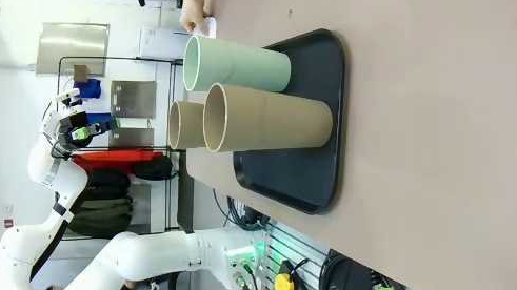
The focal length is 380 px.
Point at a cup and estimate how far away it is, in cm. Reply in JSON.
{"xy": [245, 119], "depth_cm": 43.5}
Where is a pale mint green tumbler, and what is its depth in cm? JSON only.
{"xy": [213, 60], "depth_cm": 51.8}
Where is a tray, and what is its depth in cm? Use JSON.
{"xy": [297, 177], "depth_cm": 58.7}
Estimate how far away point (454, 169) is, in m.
0.333
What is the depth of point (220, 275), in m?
1.029
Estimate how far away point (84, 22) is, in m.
3.786
